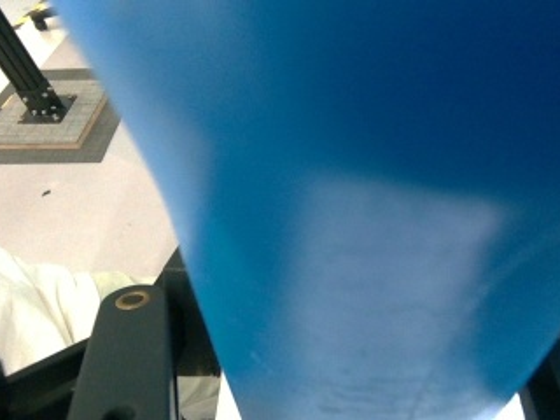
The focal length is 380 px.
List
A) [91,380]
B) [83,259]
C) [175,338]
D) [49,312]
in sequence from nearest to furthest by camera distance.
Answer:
[91,380] < [175,338] < [49,312] < [83,259]

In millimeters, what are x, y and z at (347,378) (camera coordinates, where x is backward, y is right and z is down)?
(-67, 12, 30)

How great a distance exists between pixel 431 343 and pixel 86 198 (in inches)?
46.80

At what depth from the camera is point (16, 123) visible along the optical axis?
1285 millimetres

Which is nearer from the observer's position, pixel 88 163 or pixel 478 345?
pixel 478 345

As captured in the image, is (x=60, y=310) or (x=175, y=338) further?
(x=60, y=310)

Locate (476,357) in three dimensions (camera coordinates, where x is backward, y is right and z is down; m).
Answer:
(-0.063, 0.033, 0.025)

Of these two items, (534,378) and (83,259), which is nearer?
(534,378)

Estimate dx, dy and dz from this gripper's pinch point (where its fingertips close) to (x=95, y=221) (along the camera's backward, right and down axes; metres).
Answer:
(-0.932, -0.511, 0.024)

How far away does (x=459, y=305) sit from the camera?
0.176 feet

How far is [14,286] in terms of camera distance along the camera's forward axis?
0.32 meters

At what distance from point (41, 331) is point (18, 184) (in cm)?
104.0

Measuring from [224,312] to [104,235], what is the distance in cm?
104.8

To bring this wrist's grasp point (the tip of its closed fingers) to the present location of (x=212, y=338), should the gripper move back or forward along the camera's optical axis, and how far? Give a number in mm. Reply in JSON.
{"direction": "back", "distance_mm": 36}

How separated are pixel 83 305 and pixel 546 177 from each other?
0.38 meters

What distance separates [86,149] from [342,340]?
1331 mm

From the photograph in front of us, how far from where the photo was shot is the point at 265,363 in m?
0.07

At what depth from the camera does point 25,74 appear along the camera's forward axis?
1.16 m

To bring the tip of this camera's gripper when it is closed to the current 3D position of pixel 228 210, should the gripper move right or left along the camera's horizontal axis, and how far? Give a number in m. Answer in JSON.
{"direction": "left", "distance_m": 0.019}

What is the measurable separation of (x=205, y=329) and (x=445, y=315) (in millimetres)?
50

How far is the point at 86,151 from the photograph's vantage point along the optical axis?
3.986 ft

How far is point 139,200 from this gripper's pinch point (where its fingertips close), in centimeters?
105.6

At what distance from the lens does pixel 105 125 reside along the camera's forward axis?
128.3 centimetres

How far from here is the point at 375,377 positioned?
0.07 meters

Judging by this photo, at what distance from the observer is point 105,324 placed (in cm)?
6.9

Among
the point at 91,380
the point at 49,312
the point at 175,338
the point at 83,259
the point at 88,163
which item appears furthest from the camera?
the point at 88,163

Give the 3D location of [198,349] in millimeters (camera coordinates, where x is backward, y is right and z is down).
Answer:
(-84, -18, 30)
